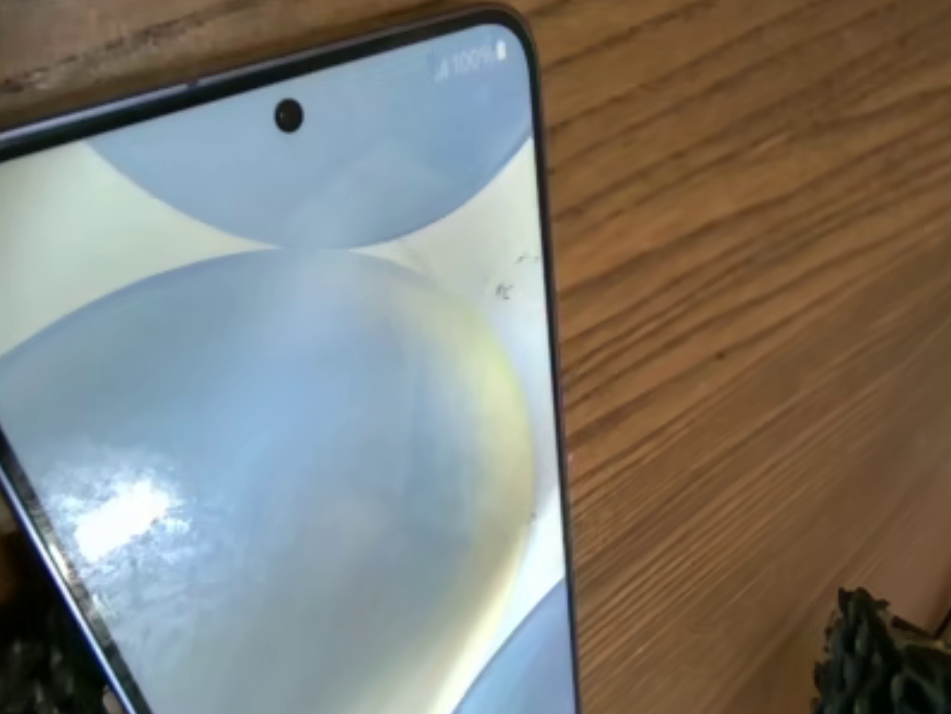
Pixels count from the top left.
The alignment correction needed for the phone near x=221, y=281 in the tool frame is 2.6 cm to the left and 4.3 cm up.
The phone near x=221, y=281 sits 5.1 cm from the gripper's fingertips.
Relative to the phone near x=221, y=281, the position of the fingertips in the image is lower.
